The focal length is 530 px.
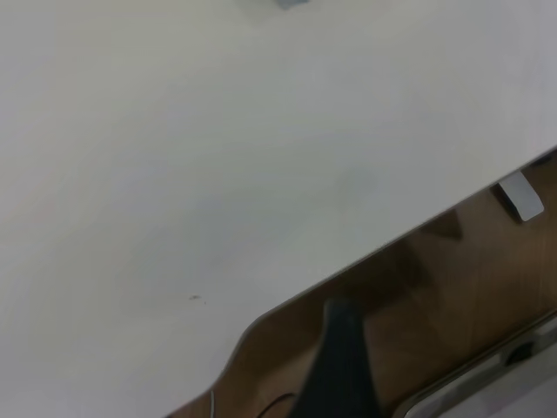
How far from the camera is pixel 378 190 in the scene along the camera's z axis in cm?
38.8

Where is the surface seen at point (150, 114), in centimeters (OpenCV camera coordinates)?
(-10.4, -7.9, 41.6)

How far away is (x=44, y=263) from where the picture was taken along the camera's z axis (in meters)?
0.372

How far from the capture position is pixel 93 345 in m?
0.351

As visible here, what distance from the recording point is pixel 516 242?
45.34 inches

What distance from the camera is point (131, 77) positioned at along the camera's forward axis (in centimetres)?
42.9

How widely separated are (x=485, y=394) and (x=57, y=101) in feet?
2.863

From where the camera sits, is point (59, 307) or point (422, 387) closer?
point (59, 307)

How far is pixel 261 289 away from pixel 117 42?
243 mm

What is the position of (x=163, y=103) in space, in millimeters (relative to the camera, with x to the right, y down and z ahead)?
(-95, -88, 420)

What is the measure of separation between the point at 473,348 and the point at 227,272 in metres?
0.853

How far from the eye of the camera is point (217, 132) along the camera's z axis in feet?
1.342

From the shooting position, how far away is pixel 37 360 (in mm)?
348

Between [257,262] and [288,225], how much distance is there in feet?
0.116

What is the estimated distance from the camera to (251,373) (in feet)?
3.458

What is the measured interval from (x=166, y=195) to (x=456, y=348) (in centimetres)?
85.7

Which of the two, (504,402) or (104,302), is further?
(504,402)

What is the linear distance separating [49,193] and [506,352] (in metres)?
0.925

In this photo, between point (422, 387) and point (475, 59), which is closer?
point (475, 59)

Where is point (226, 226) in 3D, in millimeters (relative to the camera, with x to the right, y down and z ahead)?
(-41, 8, 380)

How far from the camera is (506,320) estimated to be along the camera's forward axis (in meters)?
1.095
